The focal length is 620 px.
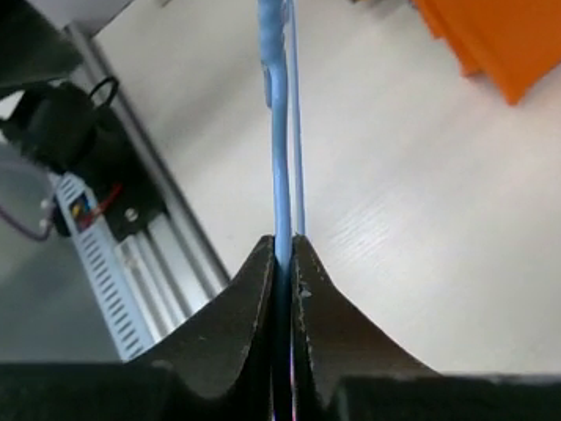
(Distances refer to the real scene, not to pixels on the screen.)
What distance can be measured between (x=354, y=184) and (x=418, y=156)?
0.065 metres

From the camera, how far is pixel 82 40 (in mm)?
872

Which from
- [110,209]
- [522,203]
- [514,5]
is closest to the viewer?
[514,5]

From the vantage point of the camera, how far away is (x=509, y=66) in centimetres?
48.2

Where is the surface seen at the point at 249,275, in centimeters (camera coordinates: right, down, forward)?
(-0.6, 1.2, 11.4)

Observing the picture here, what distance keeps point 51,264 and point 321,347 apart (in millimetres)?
701

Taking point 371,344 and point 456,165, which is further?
point 456,165

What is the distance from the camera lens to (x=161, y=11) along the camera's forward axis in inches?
32.15

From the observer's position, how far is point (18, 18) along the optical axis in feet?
1.087

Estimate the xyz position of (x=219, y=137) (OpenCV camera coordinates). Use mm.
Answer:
(-67, -81, 680)

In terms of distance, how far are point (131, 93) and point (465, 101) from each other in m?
0.431

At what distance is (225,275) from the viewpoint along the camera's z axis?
611 millimetres

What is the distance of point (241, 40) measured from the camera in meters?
0.723

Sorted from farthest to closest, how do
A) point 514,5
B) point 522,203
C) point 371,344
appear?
point 522,203 → point 514,5 → point 371,344

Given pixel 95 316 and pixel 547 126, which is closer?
pixel 547 126

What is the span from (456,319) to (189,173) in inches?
13.08

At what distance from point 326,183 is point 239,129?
13.4cm

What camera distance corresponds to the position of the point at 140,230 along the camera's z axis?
0.676 metres

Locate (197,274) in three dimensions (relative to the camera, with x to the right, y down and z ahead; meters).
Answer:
(-0.082, 0.062, 0.621)

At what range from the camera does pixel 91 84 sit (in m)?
0.811

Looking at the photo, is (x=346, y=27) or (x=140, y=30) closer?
(x=346, y=27)

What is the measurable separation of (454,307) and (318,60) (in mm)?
303

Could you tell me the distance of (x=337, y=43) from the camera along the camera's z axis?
0.648 m
